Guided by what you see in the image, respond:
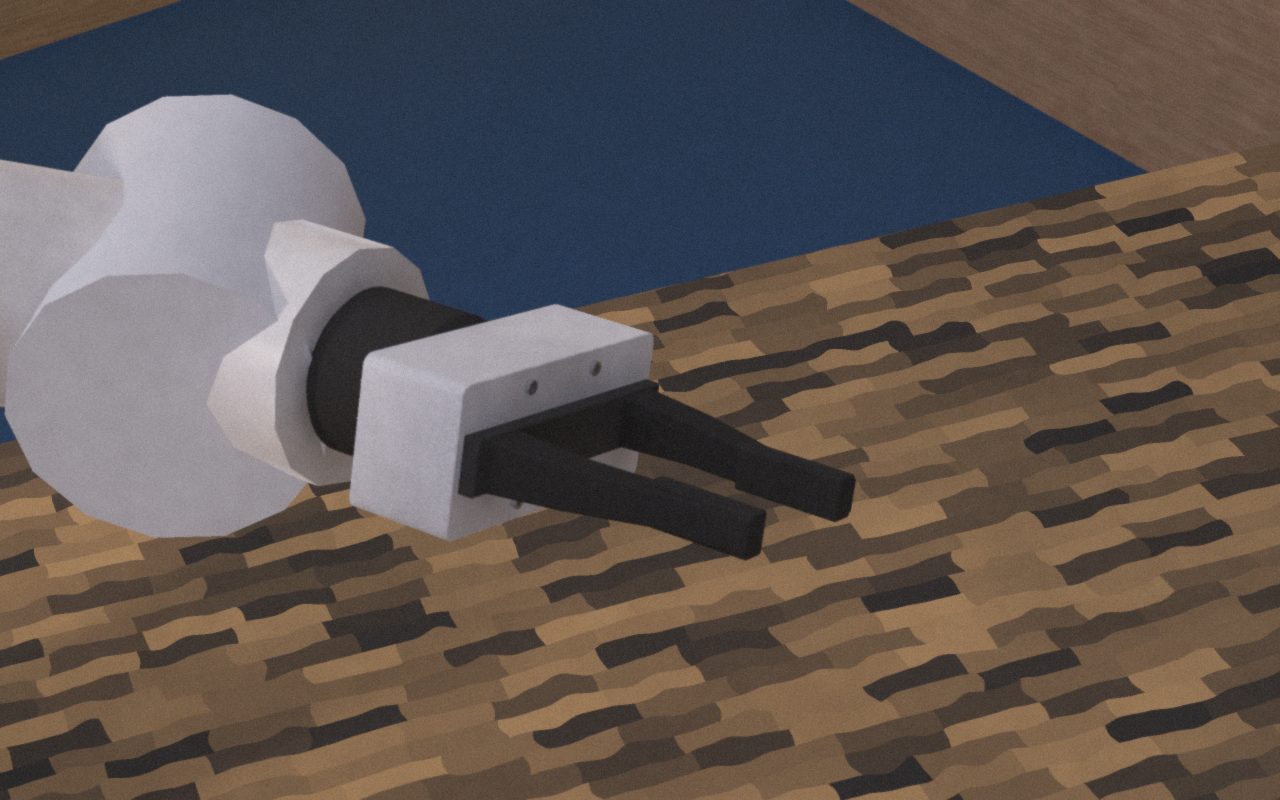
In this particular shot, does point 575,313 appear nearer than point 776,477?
No

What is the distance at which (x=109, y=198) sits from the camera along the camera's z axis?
2.967ft

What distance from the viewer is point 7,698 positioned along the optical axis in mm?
1136

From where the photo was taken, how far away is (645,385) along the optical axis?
897mm

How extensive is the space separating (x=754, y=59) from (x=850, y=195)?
339mm

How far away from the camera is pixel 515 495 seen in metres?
0.826

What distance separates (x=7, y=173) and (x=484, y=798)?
32.2cm

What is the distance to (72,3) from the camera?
11.525ft

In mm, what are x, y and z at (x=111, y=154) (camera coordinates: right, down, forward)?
(-176, -82, 942)

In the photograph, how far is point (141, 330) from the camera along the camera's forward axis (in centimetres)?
87.9

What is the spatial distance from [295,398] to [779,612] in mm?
336

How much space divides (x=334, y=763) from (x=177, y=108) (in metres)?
0.283

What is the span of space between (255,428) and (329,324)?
0.133 ft

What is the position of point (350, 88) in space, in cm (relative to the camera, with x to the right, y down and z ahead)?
(-34.8, -37.5, 339.7)

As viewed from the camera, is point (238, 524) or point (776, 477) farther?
point (238, 524)

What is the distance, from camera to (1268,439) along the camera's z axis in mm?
1250

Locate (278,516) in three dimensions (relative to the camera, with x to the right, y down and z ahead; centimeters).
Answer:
(-15.7, 5.1, 122.9)

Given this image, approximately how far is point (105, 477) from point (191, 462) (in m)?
0.029

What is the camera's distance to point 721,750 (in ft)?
3.597

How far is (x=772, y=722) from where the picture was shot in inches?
43.65
